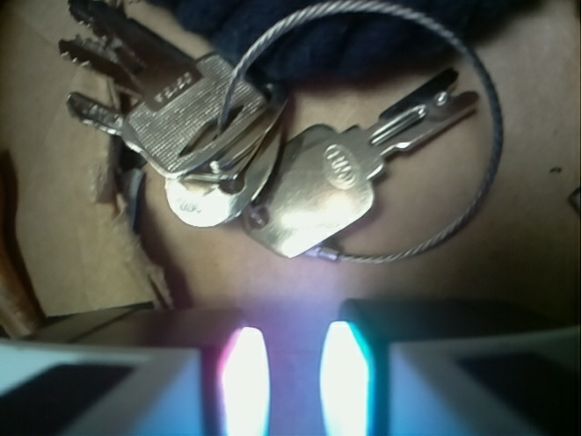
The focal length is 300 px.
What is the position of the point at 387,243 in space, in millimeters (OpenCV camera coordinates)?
(23, 4, 62)

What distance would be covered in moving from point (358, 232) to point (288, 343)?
3.2cm

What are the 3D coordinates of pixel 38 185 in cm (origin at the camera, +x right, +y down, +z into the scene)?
(-6.8, -1.0, 8.1)

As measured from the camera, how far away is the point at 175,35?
6.7cm

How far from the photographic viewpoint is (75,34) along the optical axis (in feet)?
0.241

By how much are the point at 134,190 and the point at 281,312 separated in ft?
0.154

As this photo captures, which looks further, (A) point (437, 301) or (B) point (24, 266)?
(B) point (24, 266)

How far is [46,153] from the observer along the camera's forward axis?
0.079 metres

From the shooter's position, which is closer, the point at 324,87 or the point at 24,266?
the point at 324,87

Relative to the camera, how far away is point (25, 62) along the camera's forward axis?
81 mm

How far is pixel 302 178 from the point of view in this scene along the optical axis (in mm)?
63

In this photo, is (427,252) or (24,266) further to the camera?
(24,266)

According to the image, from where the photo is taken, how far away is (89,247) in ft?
0.255

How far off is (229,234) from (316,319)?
0.028 m

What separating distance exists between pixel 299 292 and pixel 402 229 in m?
0.026

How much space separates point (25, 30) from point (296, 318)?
0.375ft

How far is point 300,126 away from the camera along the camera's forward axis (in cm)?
6.3

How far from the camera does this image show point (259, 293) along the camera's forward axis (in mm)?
72

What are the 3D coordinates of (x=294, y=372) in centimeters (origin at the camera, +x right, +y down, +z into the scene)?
(0.4, 3.7, 7.2)

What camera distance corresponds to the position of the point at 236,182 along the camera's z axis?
0.198ft

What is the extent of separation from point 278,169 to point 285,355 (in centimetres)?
4.4
